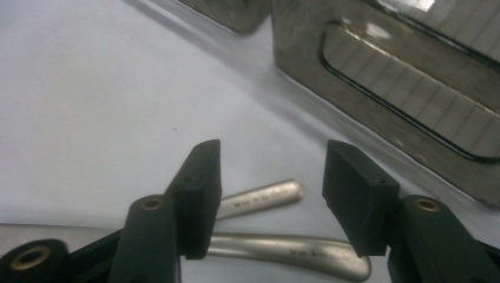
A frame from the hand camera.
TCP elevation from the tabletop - 37 mm
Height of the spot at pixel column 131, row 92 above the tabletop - 0 mm
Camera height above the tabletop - 147 mm
